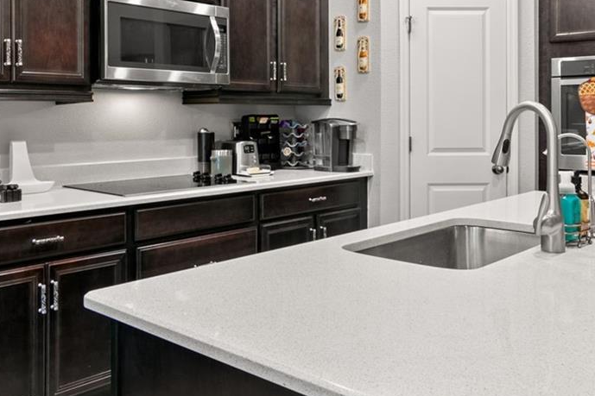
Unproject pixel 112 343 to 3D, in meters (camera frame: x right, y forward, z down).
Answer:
(-0.39, 1.41, 0.30)

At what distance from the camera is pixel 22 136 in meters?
3.05

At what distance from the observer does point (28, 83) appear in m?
2.74

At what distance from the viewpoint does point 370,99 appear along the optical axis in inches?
163

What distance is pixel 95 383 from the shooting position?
2760mm

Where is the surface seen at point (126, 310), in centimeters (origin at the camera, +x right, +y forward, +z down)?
(-31, 122, 20)

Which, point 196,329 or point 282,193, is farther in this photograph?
point 282,193

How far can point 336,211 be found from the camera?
13.0ft

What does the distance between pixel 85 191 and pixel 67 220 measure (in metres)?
0.46

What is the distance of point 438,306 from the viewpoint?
1.21 m

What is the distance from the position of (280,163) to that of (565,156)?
1752 millimetres

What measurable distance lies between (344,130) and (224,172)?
2.89 feet

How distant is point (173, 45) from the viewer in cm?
321

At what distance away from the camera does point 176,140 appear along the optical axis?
12.6 ft

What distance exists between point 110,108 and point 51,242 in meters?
1.11

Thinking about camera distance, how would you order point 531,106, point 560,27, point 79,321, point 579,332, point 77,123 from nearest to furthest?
point 579,332, point 531,106, point 79,321, point 77,123, point 560,27

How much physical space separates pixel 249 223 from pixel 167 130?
0.82m

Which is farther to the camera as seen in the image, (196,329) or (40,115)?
(40,115)

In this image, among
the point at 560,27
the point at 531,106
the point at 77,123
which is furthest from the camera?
the point at 560,27

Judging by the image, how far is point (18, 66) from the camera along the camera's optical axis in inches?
106

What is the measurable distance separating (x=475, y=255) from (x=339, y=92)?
239 centimetres

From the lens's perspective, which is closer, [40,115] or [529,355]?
[529,355]

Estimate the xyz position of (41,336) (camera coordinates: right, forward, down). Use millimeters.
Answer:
(-977, 2566, 511)
